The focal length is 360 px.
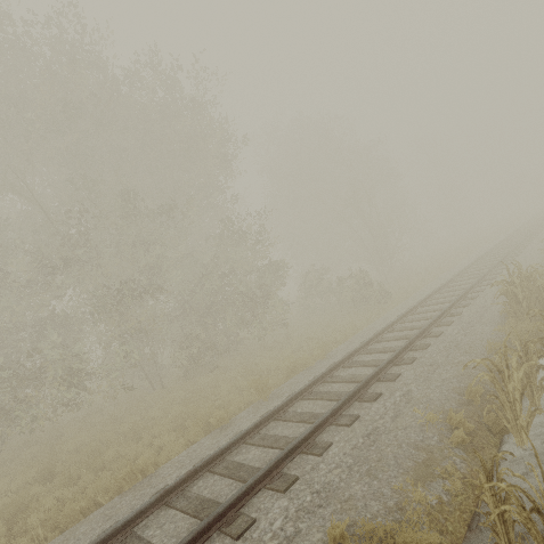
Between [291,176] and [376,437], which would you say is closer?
[376,437]

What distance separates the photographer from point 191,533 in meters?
4.55

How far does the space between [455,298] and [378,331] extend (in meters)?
3.42

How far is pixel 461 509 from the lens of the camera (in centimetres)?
477

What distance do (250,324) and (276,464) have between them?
457 inches

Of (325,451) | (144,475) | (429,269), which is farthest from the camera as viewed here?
(429,269)

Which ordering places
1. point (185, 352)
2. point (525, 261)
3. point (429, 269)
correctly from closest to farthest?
point (185, 352) < point (525, 261) < point (429, 269)

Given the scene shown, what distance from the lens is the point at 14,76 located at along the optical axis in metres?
15.7

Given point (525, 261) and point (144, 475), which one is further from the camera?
point (525, 261)

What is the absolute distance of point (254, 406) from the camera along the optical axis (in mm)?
9728

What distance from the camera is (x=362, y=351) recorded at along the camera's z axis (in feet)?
35.9

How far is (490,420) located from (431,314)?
7.04m

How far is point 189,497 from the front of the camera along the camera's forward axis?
18.8ft

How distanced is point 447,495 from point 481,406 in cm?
243

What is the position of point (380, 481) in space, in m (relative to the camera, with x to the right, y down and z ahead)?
(1.57, 3.05, 5.09)

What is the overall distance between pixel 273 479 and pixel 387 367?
14.7 feet

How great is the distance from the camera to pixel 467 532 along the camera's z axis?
14.7 feet

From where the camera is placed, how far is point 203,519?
5.05 m

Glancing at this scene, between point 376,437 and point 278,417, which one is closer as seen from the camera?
point 376,437

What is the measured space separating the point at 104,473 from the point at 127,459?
28.5 inches
